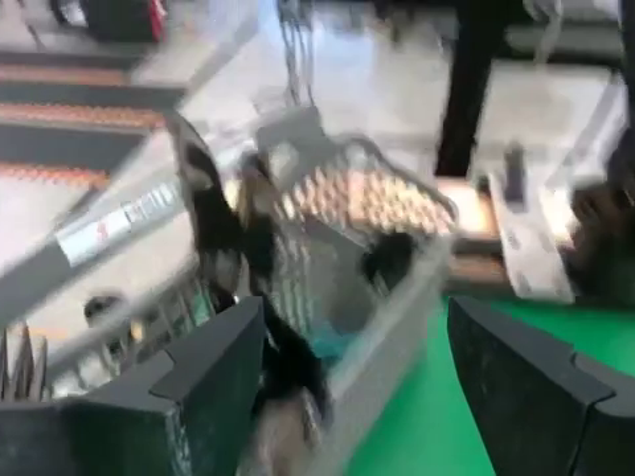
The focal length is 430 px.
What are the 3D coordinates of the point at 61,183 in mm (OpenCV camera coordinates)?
(-1175, -251, 1979)

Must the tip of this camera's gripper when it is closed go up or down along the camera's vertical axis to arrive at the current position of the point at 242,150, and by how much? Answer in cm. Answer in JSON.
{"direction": "up", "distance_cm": 6.4}

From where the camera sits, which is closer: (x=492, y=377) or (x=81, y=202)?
(x=492, y=377)

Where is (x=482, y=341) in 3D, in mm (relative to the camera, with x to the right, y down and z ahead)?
(34, 22, 88)

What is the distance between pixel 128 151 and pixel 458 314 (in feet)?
7.610

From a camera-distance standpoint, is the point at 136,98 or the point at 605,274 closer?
the point at 605,274

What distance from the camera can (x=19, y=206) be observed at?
73.54 inches

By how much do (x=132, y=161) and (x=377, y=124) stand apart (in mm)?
1251

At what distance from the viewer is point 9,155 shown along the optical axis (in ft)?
7.138

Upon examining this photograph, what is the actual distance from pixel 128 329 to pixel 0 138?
8.903ft

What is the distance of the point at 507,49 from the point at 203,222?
74.0 centimetres

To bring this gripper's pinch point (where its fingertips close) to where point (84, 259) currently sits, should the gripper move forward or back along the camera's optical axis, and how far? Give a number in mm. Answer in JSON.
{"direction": "forward", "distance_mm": 43}

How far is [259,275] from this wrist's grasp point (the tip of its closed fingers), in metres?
0.093

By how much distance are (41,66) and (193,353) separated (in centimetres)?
367.1

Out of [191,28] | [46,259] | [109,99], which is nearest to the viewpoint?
[46,259]

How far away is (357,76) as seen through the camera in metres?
2.730

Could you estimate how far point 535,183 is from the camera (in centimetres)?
46.6

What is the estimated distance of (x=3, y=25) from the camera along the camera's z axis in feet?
11.883

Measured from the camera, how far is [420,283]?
23.2cm

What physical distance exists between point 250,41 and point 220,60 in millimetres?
382

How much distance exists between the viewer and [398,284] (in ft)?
0.747

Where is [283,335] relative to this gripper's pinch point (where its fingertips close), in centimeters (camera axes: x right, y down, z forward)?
(-2.6, 2.0, 6.8)

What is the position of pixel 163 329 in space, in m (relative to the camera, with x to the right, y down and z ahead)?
(-0.070, 0.042, 0.196)

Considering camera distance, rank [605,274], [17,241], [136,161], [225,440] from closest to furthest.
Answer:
[225,440] < [605,274] < [17,241] < [136,161]

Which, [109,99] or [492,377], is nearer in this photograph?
[492,377]

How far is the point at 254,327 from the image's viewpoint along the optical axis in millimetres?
91

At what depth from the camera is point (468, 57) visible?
764 millimetres
